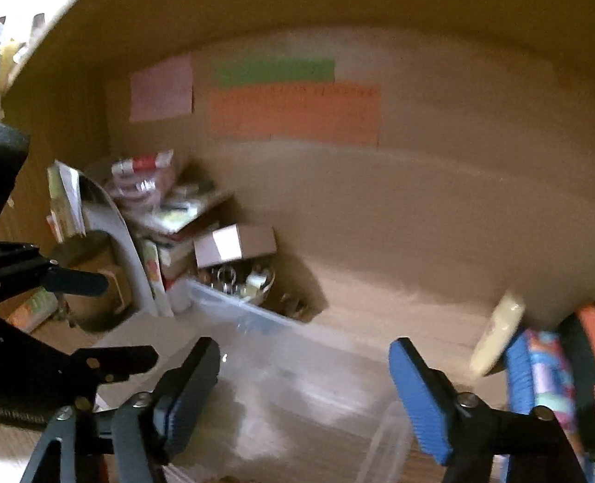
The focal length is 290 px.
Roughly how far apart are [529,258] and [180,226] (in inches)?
14.58

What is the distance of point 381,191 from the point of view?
0.28 metres

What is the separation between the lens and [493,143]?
8.22 inches

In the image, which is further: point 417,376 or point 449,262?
point 449,262

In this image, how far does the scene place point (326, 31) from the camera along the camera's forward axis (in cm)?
23.0

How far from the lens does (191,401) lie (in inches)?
2.96

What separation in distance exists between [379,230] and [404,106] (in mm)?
133

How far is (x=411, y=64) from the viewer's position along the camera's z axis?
0.21 meters

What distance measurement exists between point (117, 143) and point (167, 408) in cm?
51.1

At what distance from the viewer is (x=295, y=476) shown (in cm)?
17.0

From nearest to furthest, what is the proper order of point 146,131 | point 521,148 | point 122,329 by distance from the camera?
point 521,148
point 122,329
point 146,131

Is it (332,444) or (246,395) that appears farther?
(246,395)

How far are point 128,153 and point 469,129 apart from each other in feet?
1.62

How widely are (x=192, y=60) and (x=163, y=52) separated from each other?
61 millimetres

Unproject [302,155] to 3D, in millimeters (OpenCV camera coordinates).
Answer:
(5, -94, 301)

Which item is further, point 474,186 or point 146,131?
point 146,131

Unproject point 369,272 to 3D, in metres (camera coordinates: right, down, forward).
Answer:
(0.083, 0.035, 0.320)

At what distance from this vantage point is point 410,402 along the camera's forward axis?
0.265 feet

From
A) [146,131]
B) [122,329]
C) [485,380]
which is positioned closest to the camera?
[485,380]

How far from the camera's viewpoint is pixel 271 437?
0.20m

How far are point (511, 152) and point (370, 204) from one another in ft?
0.52

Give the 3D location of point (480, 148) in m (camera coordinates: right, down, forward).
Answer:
(0.169, -0.092, 0.217)

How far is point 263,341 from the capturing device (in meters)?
0.27
